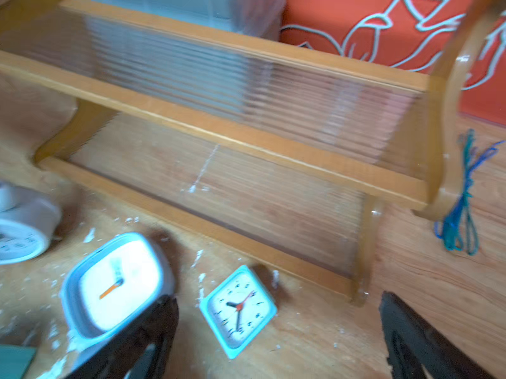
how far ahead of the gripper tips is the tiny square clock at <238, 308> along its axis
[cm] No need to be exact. 8 centimetres.
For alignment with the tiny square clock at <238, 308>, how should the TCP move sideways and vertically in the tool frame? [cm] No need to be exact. 4 centimetres to the left, then 12 centimetres down.
